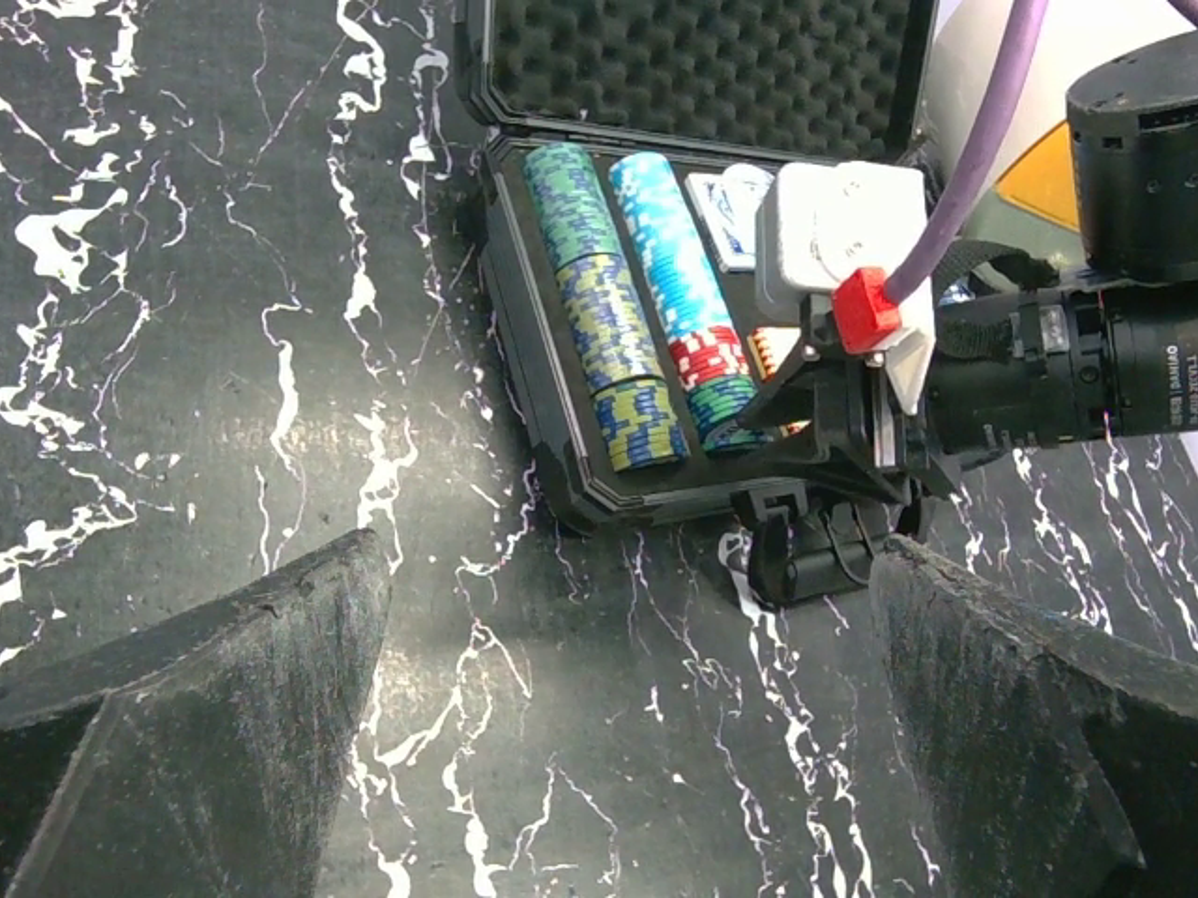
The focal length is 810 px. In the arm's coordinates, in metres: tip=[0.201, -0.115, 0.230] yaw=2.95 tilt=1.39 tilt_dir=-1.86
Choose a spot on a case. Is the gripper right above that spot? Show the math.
Case: at (611, 494)
Where the gripper would land: (374, 730)
Error right in the image ≈ 0.077 m
Error up in the image ≈ 0.098 m
Image right, in the arm's axes = (cos(yaw), sin(yaw)) = (cos(2.95), sin(2.95)) = (-0.982, 0.190)
Image up, in the arm's axes = (-sin(yaw), cos(yaw)) = (-0.190, -0.982)
Move = error right × image right + error up × image up = 0.077 × (-0.982, 0.190) + 0.098 × (-0.190, -0.982) = (-0.094, -0.082) m
Target = tip + move = (0.201, -0.115) + (-0.094, -0.082) = (0.107, -0.197) m
Length of the move = √((-0.094)² + (-0.082)²) = 0.125 m
Lined up (within 0.02 m)? 0.125 ≥ 0.02, so no
